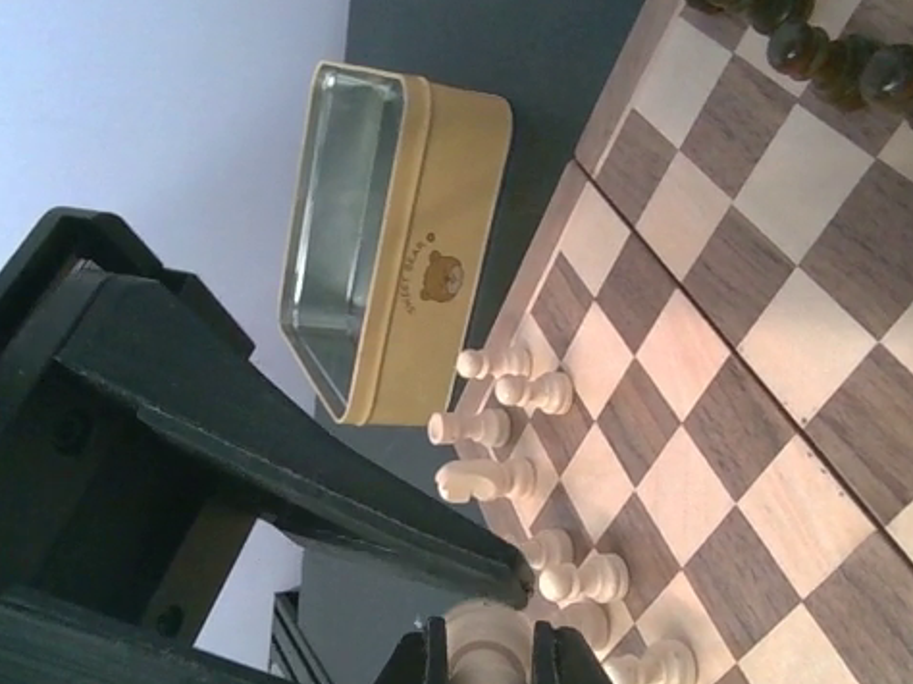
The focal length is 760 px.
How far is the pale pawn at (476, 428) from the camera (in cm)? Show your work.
Real size: about 3.4 cm
Endpoints: (426, 428), (509, 428)
Apparent size = 509 - 426 = 83 px
Distance = focal length * real size / apparent size = 760 * 3.4 / 83 = 31.1 cm
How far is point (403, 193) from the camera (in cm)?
35.7
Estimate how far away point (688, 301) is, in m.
0.22
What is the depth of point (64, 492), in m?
0.12
